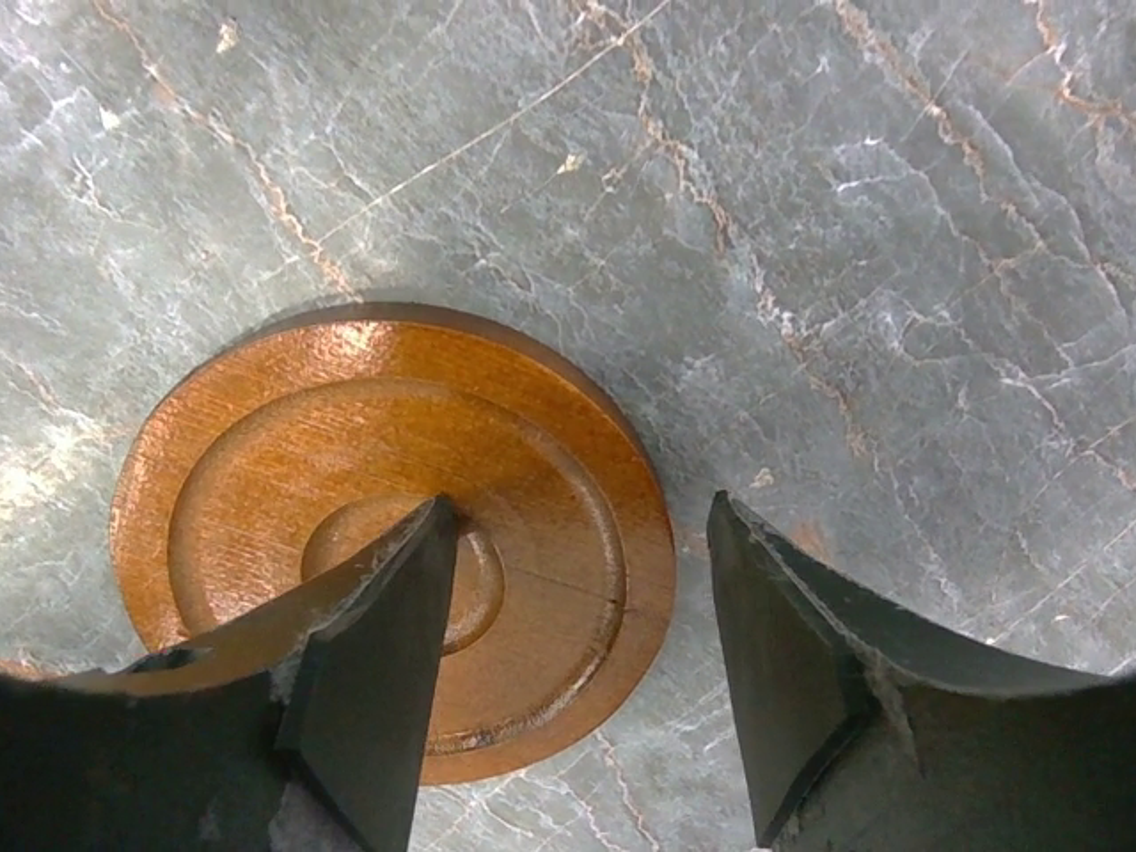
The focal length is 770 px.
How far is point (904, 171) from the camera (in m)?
0.133
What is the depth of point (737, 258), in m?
0.139
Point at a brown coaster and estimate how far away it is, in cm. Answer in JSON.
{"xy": [380, 407], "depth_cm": 14.1}
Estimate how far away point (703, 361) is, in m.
0.147
